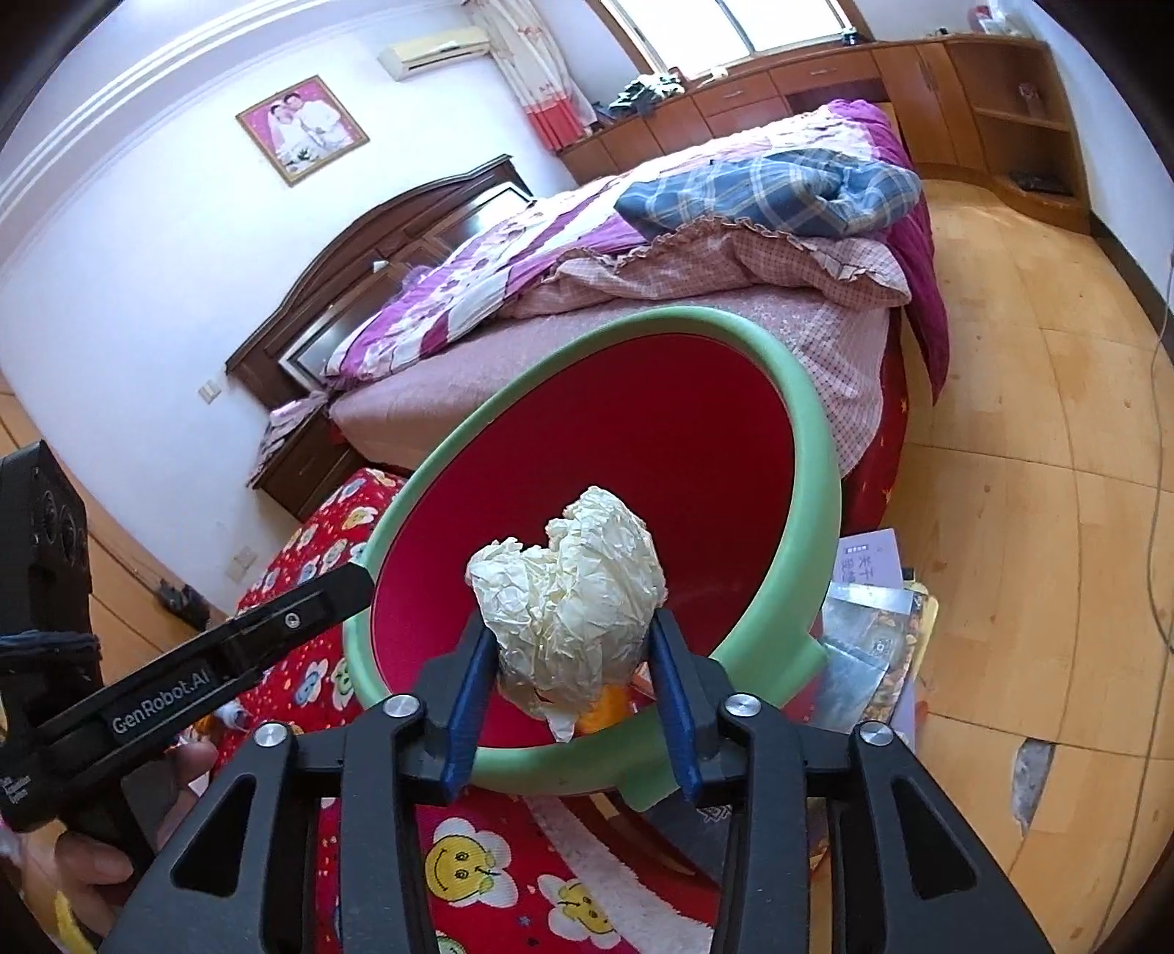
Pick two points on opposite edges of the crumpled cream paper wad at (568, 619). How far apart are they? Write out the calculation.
Actual span ≈ 4.6 cm
Edges: (500, 658), (661, 567)
Span in the image = √((661 - 500)² + (658 - 567)²) = 185 px
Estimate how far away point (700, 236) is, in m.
0.439
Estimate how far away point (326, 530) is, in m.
0.399
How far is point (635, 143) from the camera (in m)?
2.246
